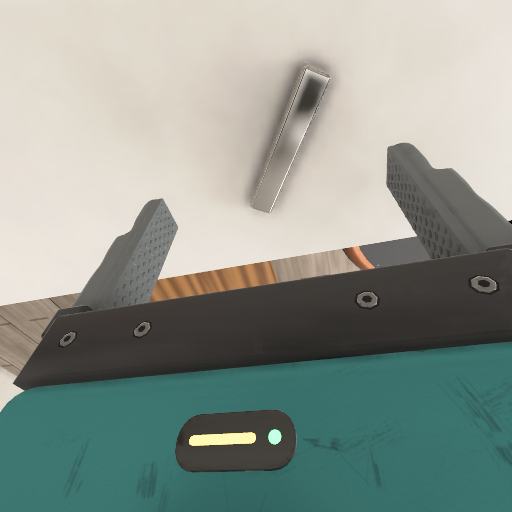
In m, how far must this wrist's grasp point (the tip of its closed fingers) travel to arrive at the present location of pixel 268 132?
0.051

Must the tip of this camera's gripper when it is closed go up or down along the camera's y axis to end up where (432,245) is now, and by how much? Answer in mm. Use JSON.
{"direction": "down", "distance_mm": 29}

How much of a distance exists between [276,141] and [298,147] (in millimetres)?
14

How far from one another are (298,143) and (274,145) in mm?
14

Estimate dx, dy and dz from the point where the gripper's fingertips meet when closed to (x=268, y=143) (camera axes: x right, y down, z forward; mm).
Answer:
(0, -37, 33)

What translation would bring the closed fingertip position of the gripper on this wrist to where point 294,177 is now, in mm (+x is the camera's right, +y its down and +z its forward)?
(18, -20, 47)

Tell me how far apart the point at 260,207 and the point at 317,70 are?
86mm

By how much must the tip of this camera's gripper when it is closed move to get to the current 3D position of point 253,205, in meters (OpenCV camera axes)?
(-0.009, -0.002, 0.053)

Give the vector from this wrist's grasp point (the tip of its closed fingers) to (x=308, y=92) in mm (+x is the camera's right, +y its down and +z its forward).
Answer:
(20, -54, 6)

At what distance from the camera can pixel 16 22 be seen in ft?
0.483

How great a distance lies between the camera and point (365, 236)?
22.6 centimetres

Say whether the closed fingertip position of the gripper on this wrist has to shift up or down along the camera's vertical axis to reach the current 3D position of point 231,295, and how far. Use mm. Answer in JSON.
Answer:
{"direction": "down", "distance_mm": 42}

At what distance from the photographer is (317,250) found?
237 mm

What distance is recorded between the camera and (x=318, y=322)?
0.058m

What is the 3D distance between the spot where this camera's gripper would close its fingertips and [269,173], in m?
0.042

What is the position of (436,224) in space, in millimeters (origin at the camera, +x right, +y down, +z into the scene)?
(57, -10, 92)

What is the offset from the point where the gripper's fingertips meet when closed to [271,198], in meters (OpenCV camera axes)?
(0.003, -0.006, 0.049)

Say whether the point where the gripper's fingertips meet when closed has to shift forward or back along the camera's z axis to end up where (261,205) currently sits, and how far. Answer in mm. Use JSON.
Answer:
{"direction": "forward", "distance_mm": 53}

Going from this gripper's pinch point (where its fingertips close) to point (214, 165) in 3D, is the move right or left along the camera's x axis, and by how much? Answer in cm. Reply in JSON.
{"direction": "left", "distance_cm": 3.5}

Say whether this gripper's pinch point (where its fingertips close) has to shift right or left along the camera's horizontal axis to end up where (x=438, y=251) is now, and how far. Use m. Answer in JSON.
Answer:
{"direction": "right", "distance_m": 0.051}
